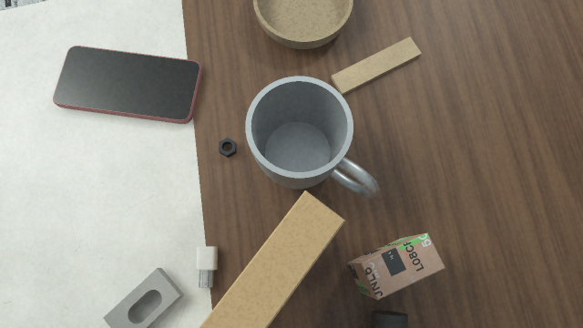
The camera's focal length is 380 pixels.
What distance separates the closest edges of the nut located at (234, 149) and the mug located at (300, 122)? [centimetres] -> 2.3 cm
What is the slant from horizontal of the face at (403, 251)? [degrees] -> 1°
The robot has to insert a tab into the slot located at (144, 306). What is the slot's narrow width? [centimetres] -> 1.6 cm
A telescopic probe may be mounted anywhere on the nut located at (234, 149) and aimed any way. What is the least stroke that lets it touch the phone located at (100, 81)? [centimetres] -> 4.0 cm
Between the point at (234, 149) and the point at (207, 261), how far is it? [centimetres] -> 10.7 cm
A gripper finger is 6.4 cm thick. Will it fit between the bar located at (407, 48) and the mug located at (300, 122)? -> no
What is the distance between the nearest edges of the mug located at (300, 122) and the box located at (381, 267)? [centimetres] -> 4.2 cm
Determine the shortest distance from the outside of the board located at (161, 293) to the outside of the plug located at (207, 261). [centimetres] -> 1.6 cm
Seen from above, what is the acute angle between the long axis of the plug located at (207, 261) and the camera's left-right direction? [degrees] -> 89°
